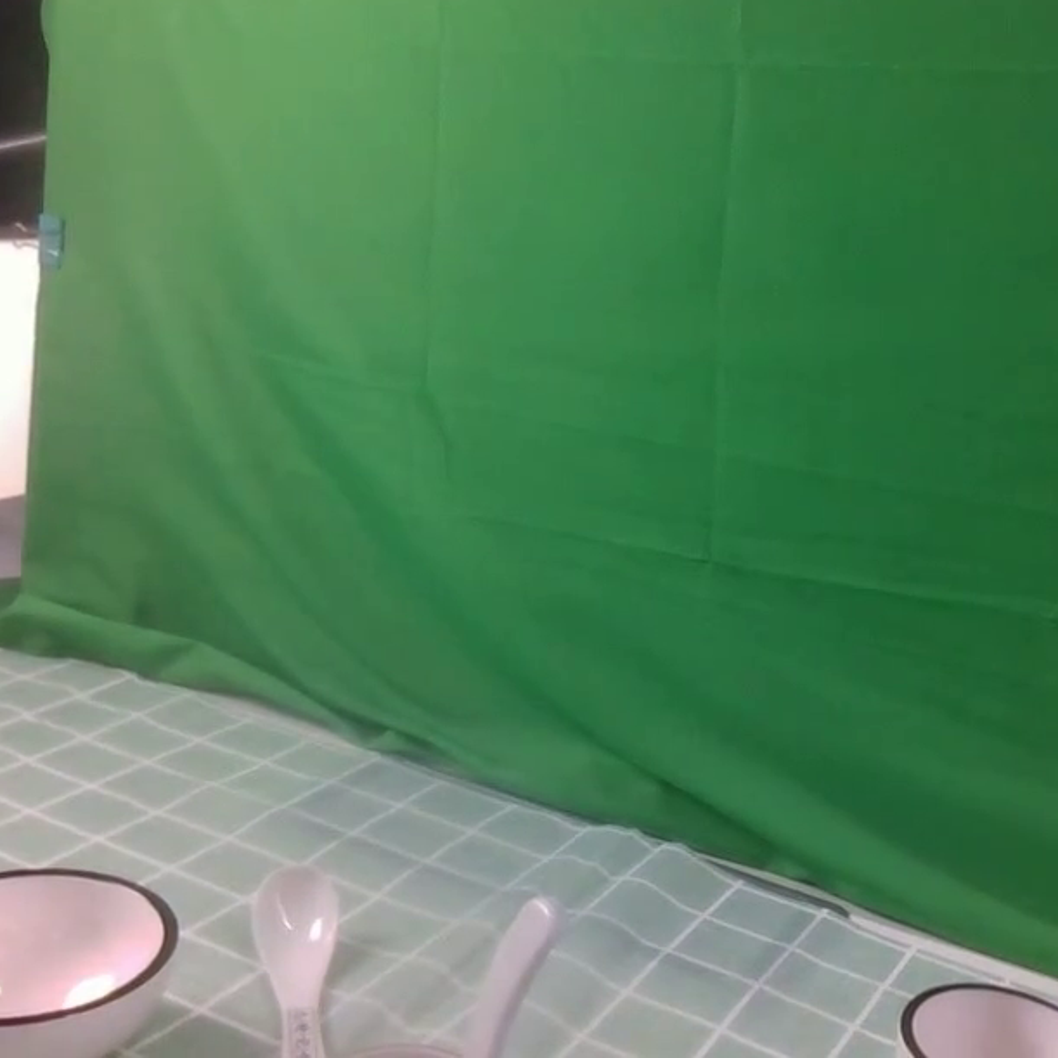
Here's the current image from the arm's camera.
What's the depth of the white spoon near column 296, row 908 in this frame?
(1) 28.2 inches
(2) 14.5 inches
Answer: 1
